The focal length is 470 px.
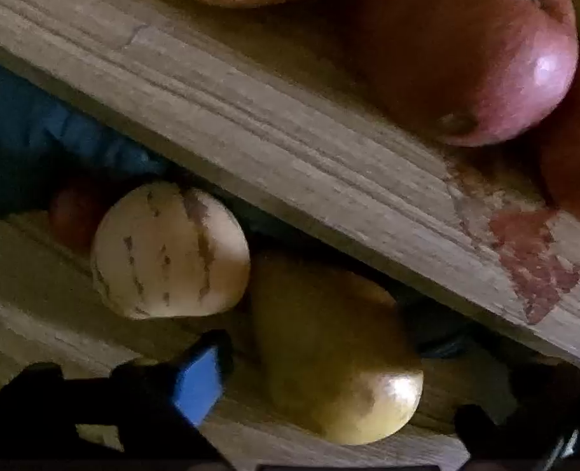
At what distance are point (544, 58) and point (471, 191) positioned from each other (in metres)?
0.051

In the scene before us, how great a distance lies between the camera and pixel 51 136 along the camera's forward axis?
0.441ft

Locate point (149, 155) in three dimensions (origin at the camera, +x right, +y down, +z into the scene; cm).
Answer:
(-4.2, -2.3, 13.4)

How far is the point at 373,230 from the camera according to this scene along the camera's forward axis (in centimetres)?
12.7

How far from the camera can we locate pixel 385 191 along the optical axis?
0.430 ft

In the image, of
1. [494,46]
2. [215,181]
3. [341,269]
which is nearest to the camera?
[494,46]

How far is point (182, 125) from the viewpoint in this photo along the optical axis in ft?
0.390

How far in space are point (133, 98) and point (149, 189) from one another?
0.095ft

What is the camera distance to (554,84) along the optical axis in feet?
0.344

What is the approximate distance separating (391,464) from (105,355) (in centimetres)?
11.9

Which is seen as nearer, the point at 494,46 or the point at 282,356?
the point at 494,46

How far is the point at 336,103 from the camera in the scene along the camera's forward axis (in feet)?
0.440

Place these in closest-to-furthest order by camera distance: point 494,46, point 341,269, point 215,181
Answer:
point 494,46
point 215,181
point 341,269

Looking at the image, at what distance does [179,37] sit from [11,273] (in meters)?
0.104

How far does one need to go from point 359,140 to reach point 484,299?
60 mm

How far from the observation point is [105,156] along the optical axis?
5.40 inches

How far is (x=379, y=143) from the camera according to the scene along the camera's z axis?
13.5cm

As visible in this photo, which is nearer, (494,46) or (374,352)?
(494,46)

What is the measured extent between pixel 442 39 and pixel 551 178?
0.066m

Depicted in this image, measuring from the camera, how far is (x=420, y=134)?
0.134 meters

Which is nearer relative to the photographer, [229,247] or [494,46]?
[494,46]

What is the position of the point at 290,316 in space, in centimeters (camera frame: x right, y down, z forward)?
(0.0, 2.5, 14.3)

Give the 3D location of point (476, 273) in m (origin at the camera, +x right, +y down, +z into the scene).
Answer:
(0.055, 0.012, 0.133)
